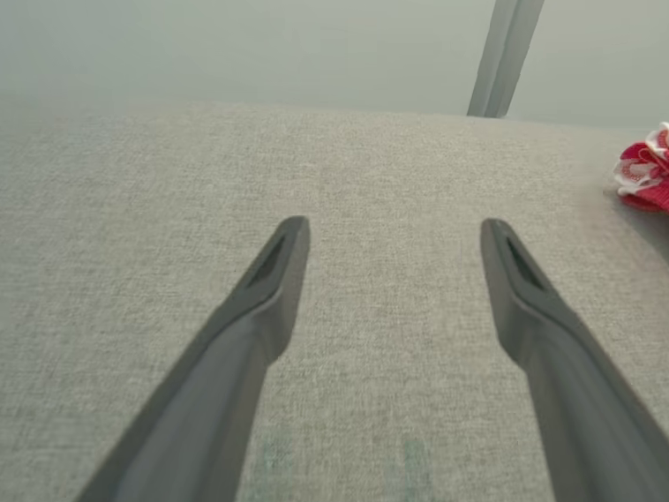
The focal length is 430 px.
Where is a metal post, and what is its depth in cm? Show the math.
Location: (518, 11)
Opposite edges: (494, 3), (539, 14)
Size in the image = sqrt((539 - 494)^2 + (14 - 3)^2) = 46 px
Physical size: about 7.2 cm
Distance = focal length * physical size / size in the image = 430 * 7.2 / 46 = 67.3 cm
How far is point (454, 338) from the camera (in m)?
0.187
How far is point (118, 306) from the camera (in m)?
0.181
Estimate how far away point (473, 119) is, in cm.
40.1
